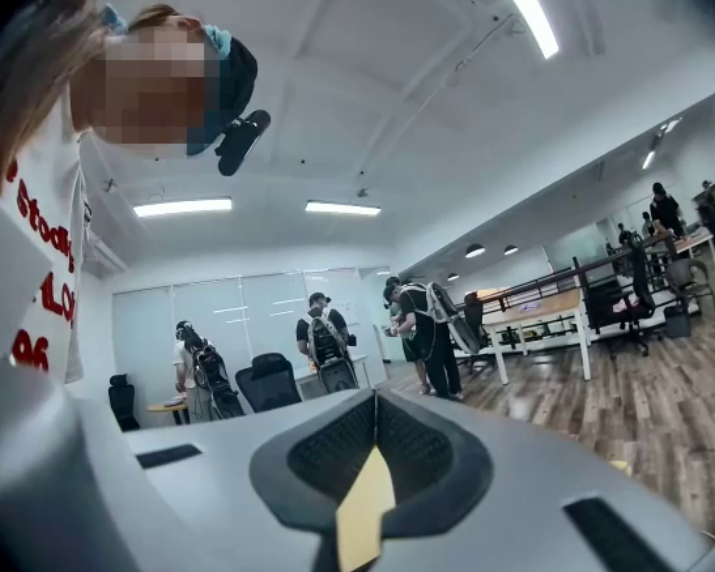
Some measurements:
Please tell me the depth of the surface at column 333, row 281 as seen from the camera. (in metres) 3.63 m
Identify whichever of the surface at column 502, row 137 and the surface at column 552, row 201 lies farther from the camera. the surface at column 552, row 201
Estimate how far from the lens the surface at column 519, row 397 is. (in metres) 1.31 m
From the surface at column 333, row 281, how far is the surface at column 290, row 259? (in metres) 0.87 m
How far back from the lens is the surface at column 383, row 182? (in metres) 3.46 m
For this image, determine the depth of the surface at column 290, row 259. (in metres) 3.46 m
